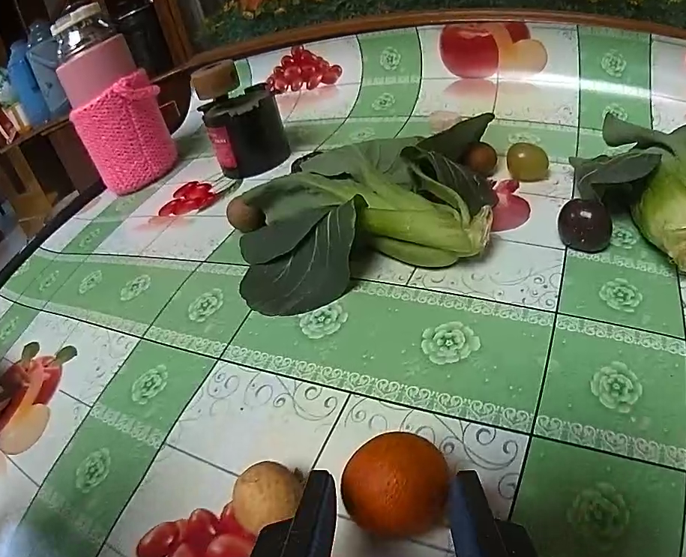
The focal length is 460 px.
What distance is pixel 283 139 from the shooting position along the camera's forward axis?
0.35m

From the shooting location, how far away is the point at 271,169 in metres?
0.35

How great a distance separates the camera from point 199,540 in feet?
0.45

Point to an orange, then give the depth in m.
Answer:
[394, 483], 0.109 m

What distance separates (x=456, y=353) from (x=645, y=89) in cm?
29.1

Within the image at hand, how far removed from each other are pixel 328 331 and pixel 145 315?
114 millimetres

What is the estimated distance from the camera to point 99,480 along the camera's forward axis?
165mm

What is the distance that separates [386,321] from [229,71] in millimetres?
233

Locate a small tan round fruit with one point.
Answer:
[267, 493]

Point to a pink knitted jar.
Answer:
(123, 126)

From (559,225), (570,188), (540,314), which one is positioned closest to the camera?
(540,314)

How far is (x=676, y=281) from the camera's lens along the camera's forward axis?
17.7 cm

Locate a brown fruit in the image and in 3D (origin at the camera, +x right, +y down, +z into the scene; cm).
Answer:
(243, 212), at (-5.9, -4.0, 27.0)

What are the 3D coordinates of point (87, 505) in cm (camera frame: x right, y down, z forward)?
(-11.1, 8.9, 15.7)

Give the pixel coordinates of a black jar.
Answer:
(247, 126)

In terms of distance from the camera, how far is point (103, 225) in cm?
37.0

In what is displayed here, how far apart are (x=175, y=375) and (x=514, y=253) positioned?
0.17m

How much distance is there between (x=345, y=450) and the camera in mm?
152

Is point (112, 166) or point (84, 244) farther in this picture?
point (112, 166)

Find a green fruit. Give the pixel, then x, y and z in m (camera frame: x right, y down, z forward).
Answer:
(528, 161), at (0.106, -0.073, 0.253)

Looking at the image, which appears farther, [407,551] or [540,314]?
[540,314]

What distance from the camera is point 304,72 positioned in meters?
0.44

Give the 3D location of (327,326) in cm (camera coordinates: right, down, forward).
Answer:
(-0.7, 2.1, 20.1)
